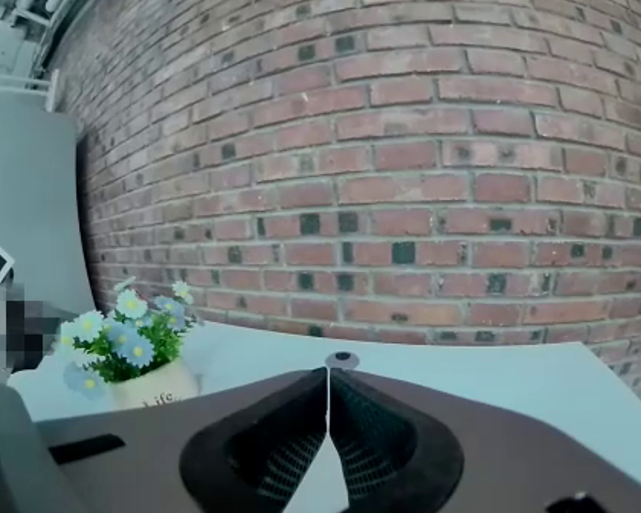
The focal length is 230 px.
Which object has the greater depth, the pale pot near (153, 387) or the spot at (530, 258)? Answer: The spot at (530, 258), I'd say.
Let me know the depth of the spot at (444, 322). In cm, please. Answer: It's about 40.1 centimeters away.
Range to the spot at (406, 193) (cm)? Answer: About 38.2 centimeters.
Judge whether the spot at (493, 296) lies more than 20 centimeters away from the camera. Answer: yep
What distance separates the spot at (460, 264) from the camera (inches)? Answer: 14.7 inches.
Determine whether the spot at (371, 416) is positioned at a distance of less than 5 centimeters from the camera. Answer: nope
